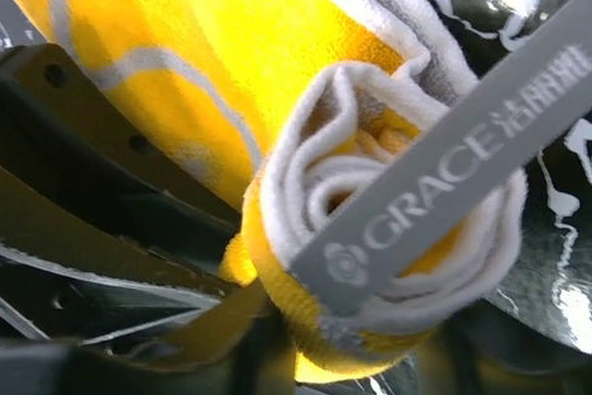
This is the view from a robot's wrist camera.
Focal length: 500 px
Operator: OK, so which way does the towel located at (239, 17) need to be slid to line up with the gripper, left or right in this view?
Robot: Right.
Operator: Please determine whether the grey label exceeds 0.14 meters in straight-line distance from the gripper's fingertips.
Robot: Nope.
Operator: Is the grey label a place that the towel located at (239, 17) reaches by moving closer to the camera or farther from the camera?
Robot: Closer.
